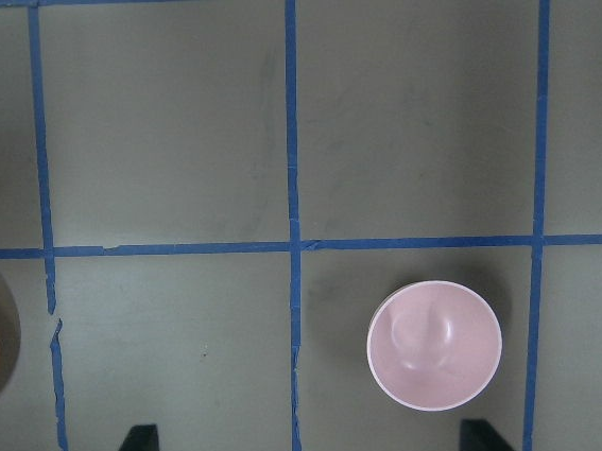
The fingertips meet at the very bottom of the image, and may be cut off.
Input: Work out how far left or right the bowl seen at (433, 340) is from the claw.
Output: 5.8 inches right
Input: How far forward, along the gripper's axis, is the bowl seen at (433, 340) from the tips of the jaws?
Output: 12.8 inches
